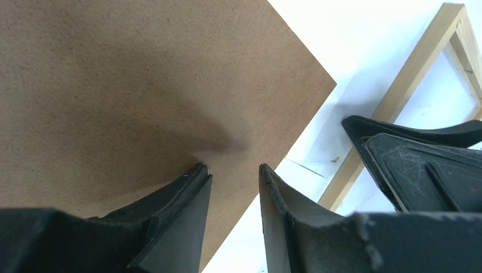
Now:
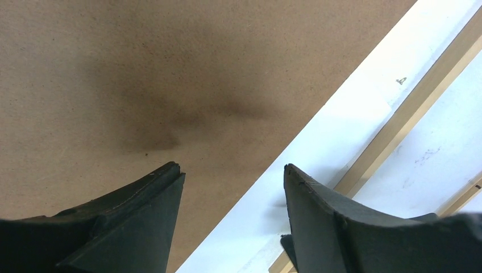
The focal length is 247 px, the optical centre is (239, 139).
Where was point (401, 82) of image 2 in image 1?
[335, 161]
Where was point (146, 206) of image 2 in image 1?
on the gripper
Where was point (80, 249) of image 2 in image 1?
on the gripper
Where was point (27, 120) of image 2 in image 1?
out of view
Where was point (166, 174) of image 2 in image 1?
on the gripper
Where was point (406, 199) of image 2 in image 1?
hidden
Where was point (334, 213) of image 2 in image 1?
on the gripper
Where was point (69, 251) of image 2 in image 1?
on the gripper
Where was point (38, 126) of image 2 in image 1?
out of view
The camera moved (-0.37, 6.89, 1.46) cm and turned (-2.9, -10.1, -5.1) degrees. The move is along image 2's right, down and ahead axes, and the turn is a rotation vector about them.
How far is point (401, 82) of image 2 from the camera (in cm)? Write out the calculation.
Same point in image 1: (335, 161)
Lens distortion: small
Without the rotation = (335, 161) rotated by (2.9, 10.1, 5.1) degrees = (387, 161)
Disparity in y = 161 - 82 = 79 px
Pixels from centre = 161 - 139 = 22 px
Depth = (focal length * move down - pixels from centre * move ahead) / disparity = (247 * 6.89 - 22 * 1.46) / 79 = (1701.83 - 32.12) / 79 = 1669.71 / 79 = 21.1 cm
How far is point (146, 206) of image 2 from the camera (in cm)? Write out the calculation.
Same point in image 1: it moves with the camera, so can't triangulate
Estimated depth ~ 9.7 cm
